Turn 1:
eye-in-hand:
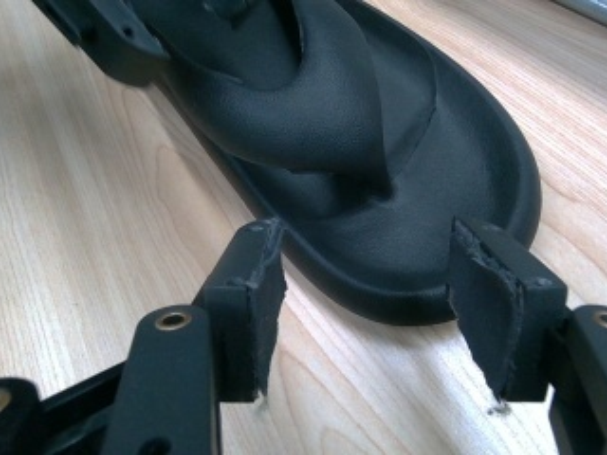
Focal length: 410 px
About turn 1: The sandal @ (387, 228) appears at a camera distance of 16cm.
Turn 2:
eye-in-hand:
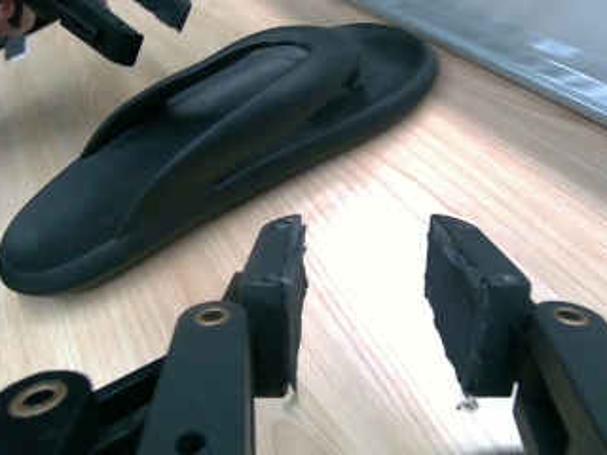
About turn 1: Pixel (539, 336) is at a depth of 7cm.
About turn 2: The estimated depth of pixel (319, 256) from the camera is 22cm.
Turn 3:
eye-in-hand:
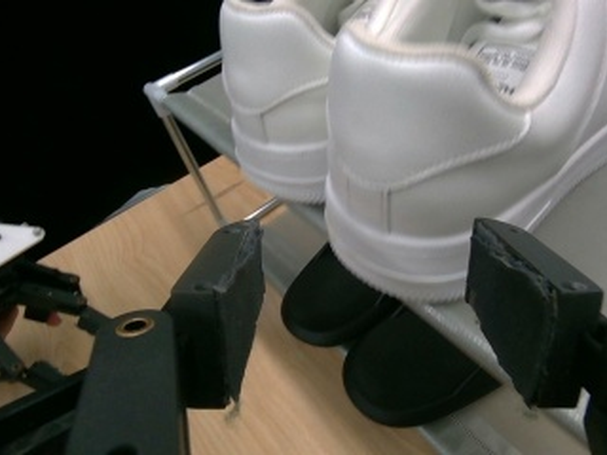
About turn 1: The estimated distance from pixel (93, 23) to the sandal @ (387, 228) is 11cm.
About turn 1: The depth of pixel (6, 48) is 29cm.
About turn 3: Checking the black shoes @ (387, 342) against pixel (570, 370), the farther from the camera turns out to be the black shoes @ (387, 342).
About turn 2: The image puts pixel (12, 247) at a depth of 24cm.
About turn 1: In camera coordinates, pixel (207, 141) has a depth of 21cm.
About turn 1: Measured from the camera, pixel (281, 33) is 14cm away.
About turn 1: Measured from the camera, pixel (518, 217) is 13cm away.
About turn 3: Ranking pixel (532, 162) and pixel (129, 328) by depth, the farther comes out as pixel (532, 162).
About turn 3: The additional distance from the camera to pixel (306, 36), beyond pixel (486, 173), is 3cm.
